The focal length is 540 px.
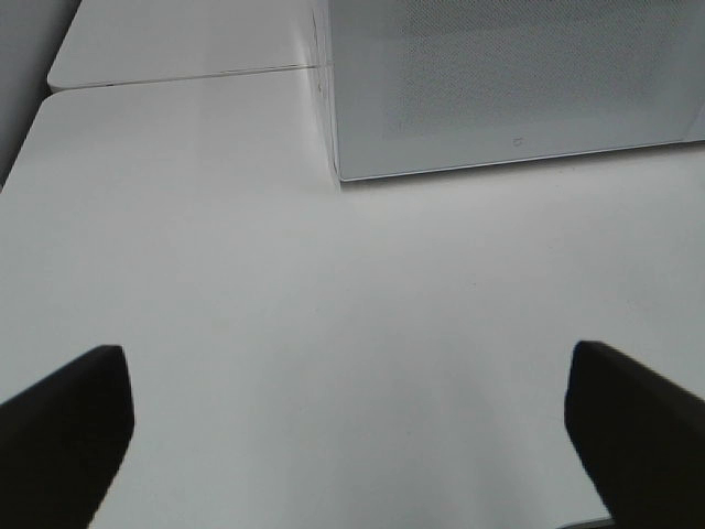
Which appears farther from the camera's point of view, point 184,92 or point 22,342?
point 184,92

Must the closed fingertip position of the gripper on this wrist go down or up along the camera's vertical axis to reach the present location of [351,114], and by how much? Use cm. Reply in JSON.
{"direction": "up", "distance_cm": 13.2}

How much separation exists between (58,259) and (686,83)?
54.6 centimetres

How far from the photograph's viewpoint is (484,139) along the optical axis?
468 mm

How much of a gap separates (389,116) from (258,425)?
0.828 feet

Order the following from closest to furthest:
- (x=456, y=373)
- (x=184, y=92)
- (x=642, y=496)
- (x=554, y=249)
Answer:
(x=642, y=496)
(x=456, y=373)
(x=554, y=249)
(x=184, y=92)

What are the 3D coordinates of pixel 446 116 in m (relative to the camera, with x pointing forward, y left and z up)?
(0.443, -0.078, 0.101)

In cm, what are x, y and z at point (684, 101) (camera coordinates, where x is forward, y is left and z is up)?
(46.1, -28.1, 11.6)

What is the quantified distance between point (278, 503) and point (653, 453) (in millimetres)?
287

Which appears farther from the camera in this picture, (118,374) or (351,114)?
(351,114)

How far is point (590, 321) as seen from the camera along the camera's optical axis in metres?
0.399

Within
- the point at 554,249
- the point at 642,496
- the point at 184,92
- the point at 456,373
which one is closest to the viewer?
the point at 642,496

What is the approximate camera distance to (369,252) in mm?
456

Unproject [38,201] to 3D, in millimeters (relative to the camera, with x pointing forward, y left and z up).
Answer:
(527, 300, 38)

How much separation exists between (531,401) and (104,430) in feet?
1.034

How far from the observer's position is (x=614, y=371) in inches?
4.07

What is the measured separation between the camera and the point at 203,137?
1.888 feet

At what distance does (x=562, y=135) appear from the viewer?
0.475 metres

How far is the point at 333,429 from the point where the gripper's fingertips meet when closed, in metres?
0.258

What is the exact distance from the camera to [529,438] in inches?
13.75

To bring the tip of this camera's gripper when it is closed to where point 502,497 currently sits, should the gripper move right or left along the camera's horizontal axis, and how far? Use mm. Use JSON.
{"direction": "right", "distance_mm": 91}

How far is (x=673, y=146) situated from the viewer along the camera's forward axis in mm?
511

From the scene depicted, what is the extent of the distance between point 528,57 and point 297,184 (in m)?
0.228

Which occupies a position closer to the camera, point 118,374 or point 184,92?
point 118,374

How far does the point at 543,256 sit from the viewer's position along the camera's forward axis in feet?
1.443

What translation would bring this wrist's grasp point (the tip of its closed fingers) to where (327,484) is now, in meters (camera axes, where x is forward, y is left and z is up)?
(0.218, 0.014, -0.119)

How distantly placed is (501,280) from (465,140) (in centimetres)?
12.5
